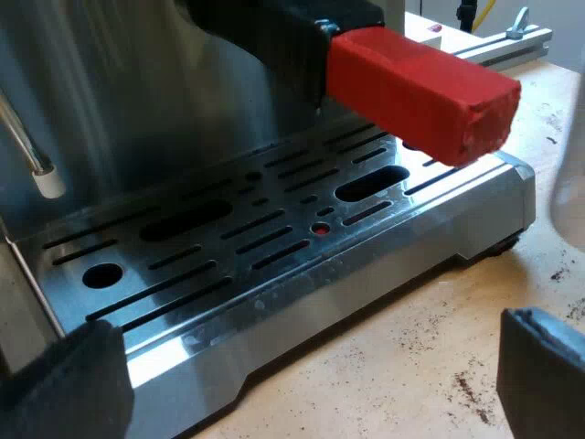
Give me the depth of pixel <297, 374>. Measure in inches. Approx. 11.6 in.
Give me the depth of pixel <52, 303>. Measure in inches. Approx. 10.2 in.
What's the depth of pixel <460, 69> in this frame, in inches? Approx. 5.1 in.
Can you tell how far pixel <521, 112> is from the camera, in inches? Approx. 21.5 in.
